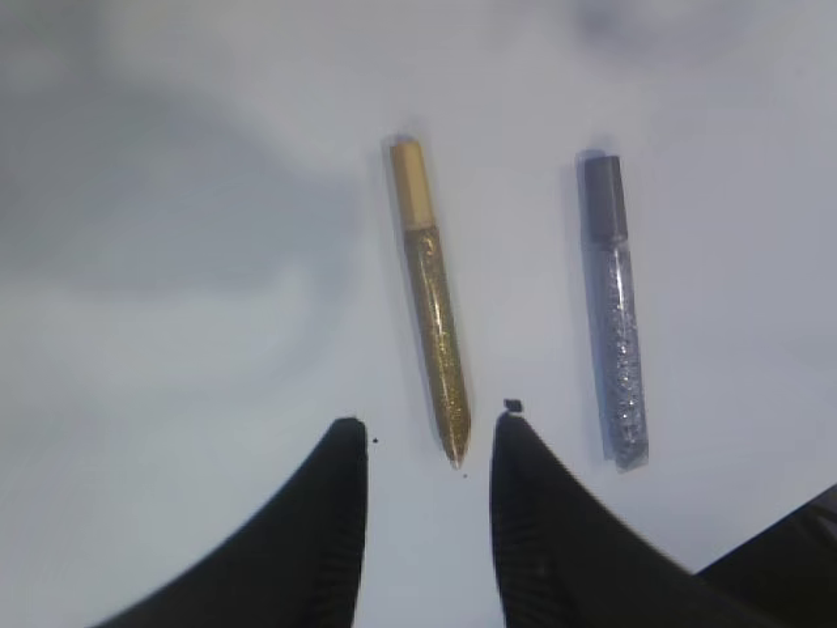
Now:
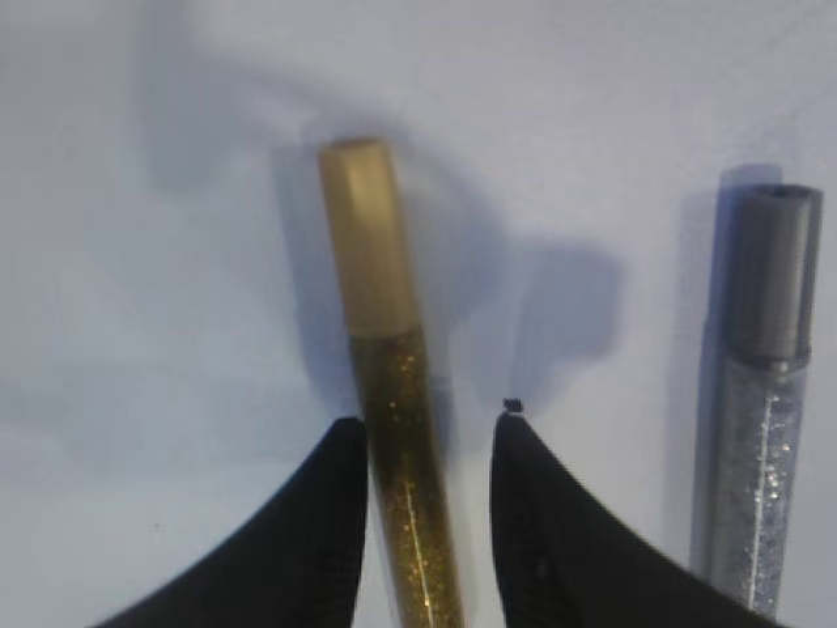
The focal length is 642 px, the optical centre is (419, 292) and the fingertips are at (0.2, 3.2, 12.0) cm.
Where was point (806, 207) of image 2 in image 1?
[610, 161]
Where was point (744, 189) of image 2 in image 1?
[588, 160]
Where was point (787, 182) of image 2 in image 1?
[607, 155]
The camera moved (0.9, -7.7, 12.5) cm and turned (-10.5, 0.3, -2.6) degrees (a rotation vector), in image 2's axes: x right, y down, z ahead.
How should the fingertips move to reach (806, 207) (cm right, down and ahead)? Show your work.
In image 1: (610, 161)
Lens distortion: small
Corrected for the turn = (610, 161) rotated by (10.5, -0.3, 2.6) degrees = (626, 42)
Parallax in x = 626 - 806 = -180 px
Pixels from centre = 626 - 419 = 207 px
Depth = (focal length * move right - pixels from centre * move ahead) / parallax = (642 * 0.9 - 207 * 12.5) / (-180) = (577.8 - 2587.5) / (-180) = -2009.7 / (-180) = 11.2 cm
Right of the camera = (x - centre x) * depth / focal length = (806 - 419) * 11.2 / 642 = 6.8 cm
Down from the camera = (y - centre y) * depth / focal length = (207 - 292) * 11.2 / 642 = -1.5 cm
From the fingertips = (right, down, depth) - fingertips = (6.8, -1.5, 11.2) - (0.2, 3.2, 12.0) = (6.6, -4.7, -0.8) cm
Between the fingers? no
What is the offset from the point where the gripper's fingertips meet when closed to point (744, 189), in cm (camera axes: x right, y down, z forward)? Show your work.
In image 1: (588, 160)
Lens distortion: small
Corrected for the turn = (588, 160) rotated by (10.5, -0.3, 2.6) degrees = (603, 40)
Parallax in y = 40 - 189 = -149 px
Pixels from centre = 40 - 292 = -252 px
Depth = (focal length * move down - pixels from centre * move ahead) / parallax = (642 * (-7.7) - (-252) * 12.5) / (-149) = (-4943.4 - (-3150)) / (-149) = -1793.4 / (-149) = 12.0 cm
Right of the camera = (x - centre x) * depth / focal length = (744 - 419) * 12.0 / 642 = 6.1 cm
Down from the camera = (y - centre y) * depth / focal length = (189 - 292) * 12.0 / 642 = -1.9 cm
From the fingertips = (right, down, depth) - fingertips = (6.1, -1.9, 12.0) - (0.2, 3.2, 12.0) = (5.9, -5.1, 0.0) cm
Between the fingers? no
